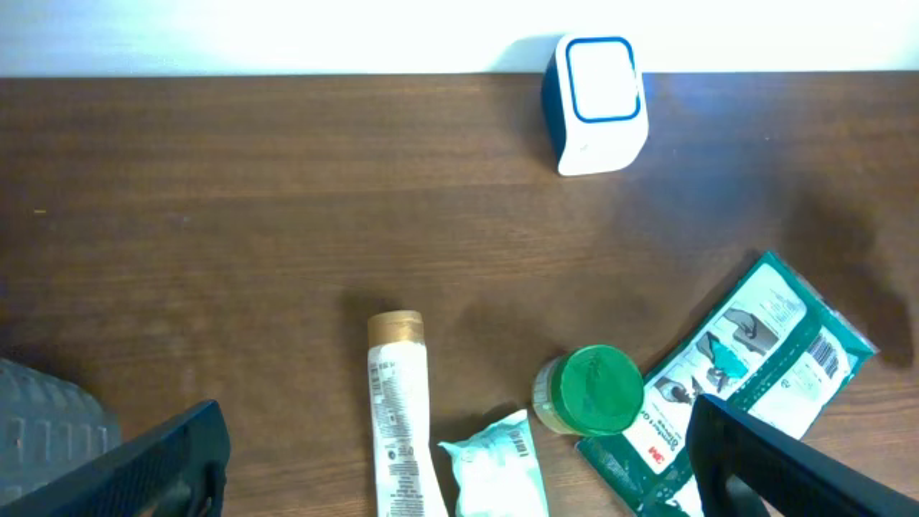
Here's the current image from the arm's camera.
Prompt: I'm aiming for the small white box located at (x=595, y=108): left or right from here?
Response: Confirmed: right.

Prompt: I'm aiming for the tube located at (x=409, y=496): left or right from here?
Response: Confirmed: left.

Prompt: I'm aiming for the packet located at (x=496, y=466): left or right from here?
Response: Confirmed: right.

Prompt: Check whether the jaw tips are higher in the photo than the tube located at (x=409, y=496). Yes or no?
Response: Yes.

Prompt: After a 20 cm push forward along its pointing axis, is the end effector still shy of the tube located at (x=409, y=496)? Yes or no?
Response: no

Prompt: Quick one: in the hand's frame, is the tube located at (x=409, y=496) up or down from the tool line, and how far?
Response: The gripper should go 24.1 cm down.

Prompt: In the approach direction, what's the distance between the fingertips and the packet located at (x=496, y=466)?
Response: 18.6 cm.

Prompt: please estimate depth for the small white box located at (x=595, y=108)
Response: Around 46.2 cm.

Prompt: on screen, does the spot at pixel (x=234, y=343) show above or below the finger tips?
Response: The spot at pixel (x=234, y=343) appears above the finger tips in the photo.

